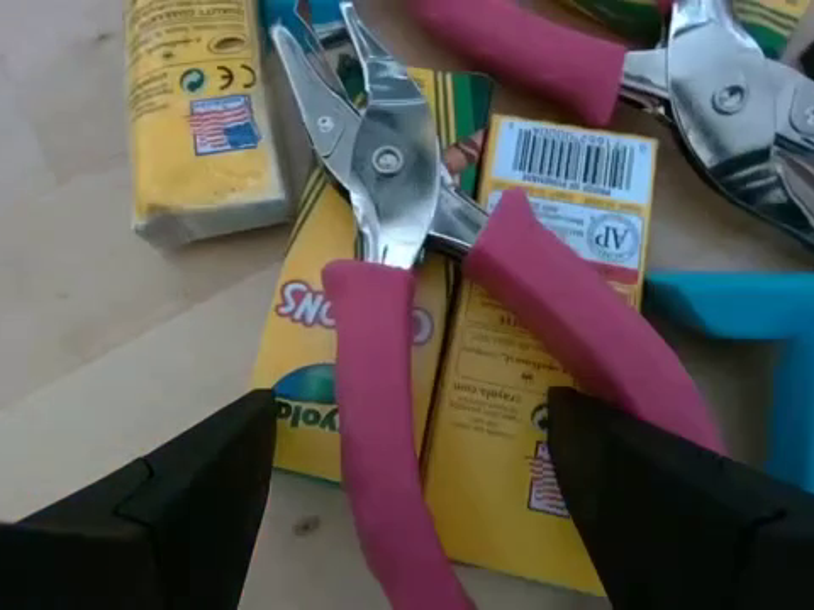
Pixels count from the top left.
alignment move for the pliers at (387,322)?
Options: left by 0.005m, then down by 0.020m | left by 0.005m, then up by 0.020m
left by 0.005m, then up by 0.020m
What's the depth to the pliers at (387,322)?
Options: 0.162m | 0.453m | 0.271m | 0.097m
0.097m
